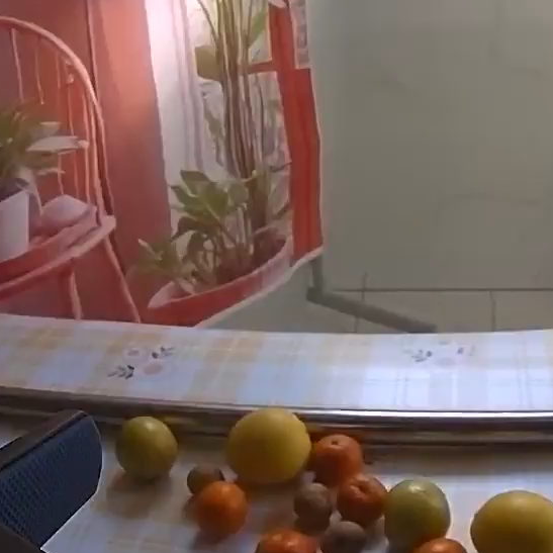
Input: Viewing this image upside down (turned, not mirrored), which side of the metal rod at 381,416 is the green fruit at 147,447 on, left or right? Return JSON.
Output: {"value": "right"}
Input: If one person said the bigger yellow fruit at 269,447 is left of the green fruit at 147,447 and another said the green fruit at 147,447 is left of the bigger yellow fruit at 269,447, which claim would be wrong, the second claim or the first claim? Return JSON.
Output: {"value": "the first claim"}
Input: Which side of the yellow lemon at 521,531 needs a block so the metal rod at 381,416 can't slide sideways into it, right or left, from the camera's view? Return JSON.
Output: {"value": "left"}
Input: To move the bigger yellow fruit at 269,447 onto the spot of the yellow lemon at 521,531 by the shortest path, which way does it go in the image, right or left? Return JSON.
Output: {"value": "right"}
